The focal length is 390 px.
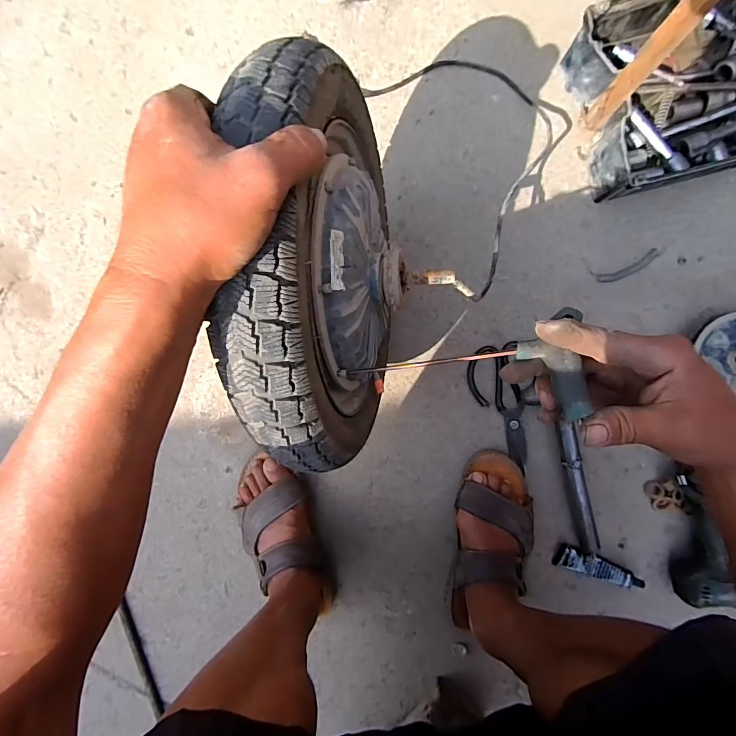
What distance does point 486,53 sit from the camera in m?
0.53

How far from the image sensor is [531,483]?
1.855 ft

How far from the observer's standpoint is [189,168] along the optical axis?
17.2cm

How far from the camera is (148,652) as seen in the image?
22.57 inches

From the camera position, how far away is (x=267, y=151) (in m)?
0.18

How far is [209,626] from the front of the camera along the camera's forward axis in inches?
22.73

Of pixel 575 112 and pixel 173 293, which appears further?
pixel 575 112

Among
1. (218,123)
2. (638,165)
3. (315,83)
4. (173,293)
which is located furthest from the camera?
(638,165)

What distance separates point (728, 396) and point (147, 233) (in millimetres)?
349

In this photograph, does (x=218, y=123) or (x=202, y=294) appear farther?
(x=218, y=123)

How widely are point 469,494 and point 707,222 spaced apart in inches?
19.34

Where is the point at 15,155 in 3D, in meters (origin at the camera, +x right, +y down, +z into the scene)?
(-0.497, -0.299, 0.546)

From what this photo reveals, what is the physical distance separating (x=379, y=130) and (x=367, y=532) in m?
0.57

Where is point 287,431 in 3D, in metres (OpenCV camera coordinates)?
(-0.053, 0.042, 0.257)

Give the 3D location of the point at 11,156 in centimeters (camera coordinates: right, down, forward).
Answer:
(-50.1, -29.8, 54.6)

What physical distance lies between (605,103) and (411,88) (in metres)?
0.25

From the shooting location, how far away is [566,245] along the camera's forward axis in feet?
1.78

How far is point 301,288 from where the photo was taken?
0.23 meters

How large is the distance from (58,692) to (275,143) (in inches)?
11.78

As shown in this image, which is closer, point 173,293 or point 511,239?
point 173,293

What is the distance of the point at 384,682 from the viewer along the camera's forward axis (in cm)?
57.4

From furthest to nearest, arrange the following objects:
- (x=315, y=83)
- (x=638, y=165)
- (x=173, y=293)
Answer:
(x=638, y=165)
(x=315, y=83)
(x=173, y=293)

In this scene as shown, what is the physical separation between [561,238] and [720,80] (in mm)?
255
